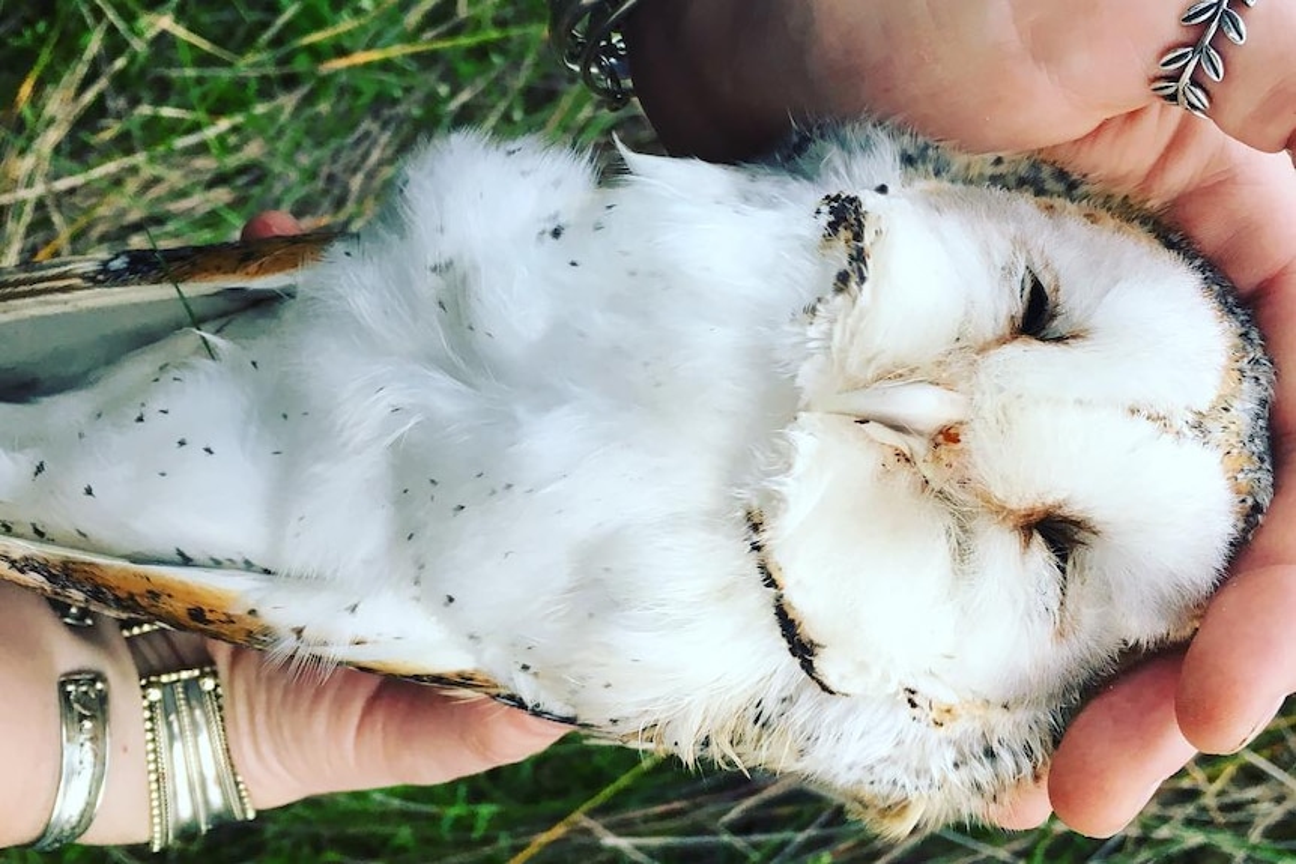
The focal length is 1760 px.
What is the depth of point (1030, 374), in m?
0.170
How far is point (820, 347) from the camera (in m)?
0.171
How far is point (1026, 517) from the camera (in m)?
0.173
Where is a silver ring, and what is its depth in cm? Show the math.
Pixel: (78, 758)
Endpoints: (65, 845), (90, 672)
Apparent size = √((90 - 65)² + (845 - 672)²) = 175 px
Actual size ≈ 2.2 cm
Distance = focal length · actual size / apparent size = 1760 · 2.2 / 175 = 22.1 cm
